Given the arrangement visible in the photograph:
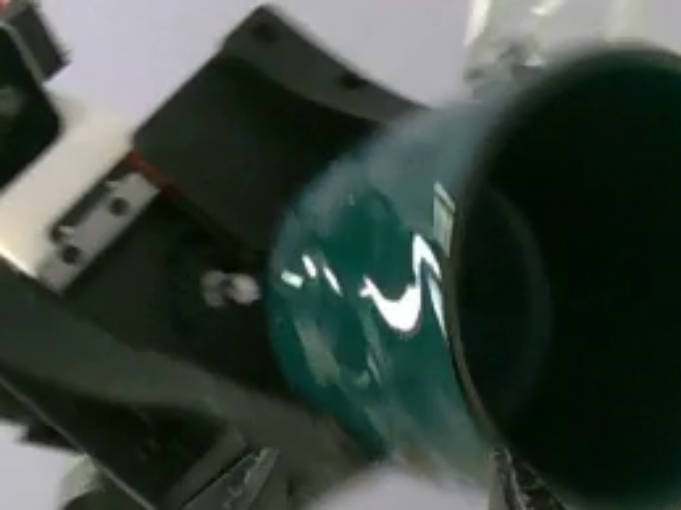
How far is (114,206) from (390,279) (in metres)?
0.15

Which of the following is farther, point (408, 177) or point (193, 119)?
point (193, 119)

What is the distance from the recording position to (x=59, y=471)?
2.689 ft

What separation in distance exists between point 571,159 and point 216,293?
0.402 feet

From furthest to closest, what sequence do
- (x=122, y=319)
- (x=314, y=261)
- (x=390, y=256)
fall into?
(x=122, y=319) → (x=314, y=261) → (x=390, y=256)

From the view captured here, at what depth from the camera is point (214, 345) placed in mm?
298

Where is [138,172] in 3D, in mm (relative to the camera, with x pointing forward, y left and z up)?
(314, 59, 24)

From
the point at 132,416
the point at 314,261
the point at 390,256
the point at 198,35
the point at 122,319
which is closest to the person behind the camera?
the point at 390,256

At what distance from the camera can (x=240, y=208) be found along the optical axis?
1.014 feet

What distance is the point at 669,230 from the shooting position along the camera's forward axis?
0.736 feet

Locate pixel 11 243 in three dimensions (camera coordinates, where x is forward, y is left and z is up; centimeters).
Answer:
(30.2, 9.3, 0.3)

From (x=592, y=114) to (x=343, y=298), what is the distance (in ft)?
0.22

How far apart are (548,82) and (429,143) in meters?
0.02

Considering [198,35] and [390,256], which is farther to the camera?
[198,35]

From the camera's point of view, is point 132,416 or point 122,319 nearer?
point 132,416

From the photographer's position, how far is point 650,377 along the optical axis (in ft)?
0.73

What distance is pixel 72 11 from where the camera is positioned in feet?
2.38

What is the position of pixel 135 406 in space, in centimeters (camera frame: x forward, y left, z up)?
(27.1, 5.3, -4.0)

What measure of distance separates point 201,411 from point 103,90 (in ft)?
1.78

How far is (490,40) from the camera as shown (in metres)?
0.56

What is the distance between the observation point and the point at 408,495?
0.86 metres

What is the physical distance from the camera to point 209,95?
31.7 centimetres
